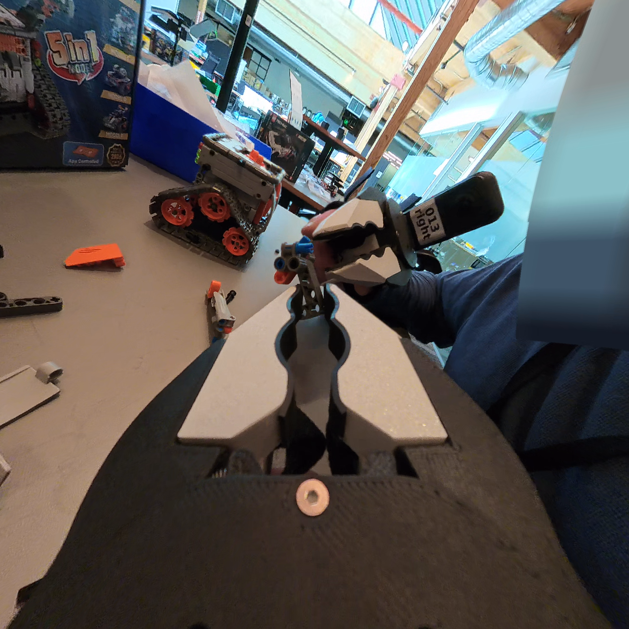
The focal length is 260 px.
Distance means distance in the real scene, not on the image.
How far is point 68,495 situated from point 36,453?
2.6cm

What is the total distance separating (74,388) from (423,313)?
0.423 metres

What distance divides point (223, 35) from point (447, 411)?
22.958 ft

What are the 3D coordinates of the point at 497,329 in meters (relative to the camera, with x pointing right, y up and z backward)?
(0.209, -0.017, -0.302)

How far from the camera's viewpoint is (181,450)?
6.1 cm

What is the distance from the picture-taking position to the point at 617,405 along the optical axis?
0.597 feet

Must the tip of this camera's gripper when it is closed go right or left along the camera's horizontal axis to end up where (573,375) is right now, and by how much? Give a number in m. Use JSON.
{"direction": "right", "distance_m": 0.209}

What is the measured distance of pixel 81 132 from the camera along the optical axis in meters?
0.301

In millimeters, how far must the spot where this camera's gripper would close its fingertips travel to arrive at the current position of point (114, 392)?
140

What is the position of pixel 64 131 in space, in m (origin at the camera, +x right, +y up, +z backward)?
(-0.270, 0.198, -0.285)

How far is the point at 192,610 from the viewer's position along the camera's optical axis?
37mm

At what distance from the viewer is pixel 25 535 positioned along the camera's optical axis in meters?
0.108

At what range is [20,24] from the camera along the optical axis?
21.5 centimetres

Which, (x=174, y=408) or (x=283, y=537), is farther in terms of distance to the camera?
(x=174, y=408)

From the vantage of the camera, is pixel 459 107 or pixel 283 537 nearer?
pixel 283 537

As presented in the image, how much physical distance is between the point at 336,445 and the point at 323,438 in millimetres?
11

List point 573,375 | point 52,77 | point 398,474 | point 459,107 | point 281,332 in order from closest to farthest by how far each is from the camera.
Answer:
point 398,474 → point 281,332 → point 573,375 → point 52,77 → point 459,107

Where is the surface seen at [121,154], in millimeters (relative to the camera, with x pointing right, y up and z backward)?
(-267, 222, -365)

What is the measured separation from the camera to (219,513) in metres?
0.047

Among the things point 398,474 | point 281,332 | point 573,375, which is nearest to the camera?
point 398,474

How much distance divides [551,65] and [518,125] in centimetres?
59.1

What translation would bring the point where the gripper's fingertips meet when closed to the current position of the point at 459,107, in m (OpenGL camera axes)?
(2.447, 3.476, -4.302)

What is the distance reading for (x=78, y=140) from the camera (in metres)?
0.302

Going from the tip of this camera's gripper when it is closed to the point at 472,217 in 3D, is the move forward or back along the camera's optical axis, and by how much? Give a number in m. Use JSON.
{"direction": "forward", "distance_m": 0.088}

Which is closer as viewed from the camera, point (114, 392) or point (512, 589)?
point (512, 589)

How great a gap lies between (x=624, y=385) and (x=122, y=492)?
288mm

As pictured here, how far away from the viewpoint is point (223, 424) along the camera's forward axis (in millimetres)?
66
